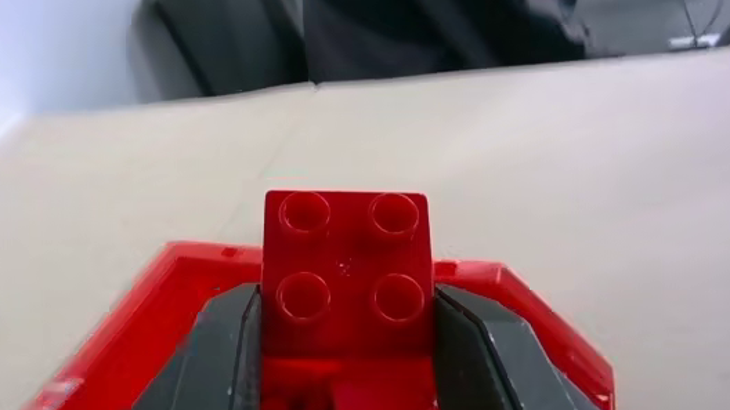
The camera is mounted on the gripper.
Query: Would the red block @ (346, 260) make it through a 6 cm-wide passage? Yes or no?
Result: Yes.
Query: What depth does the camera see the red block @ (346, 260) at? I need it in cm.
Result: 10.0
